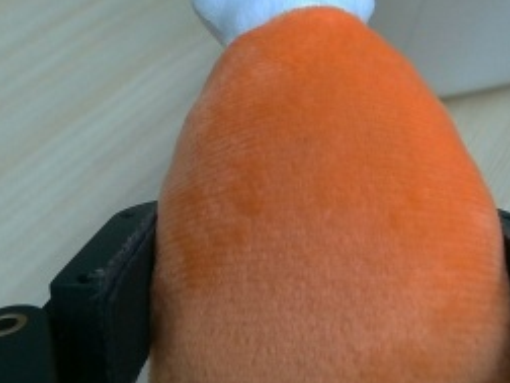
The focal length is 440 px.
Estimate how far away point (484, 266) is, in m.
0.073
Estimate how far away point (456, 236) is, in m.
0.072
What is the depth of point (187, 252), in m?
0.076
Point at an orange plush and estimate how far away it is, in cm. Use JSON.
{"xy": [330, 264], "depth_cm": 6.8}
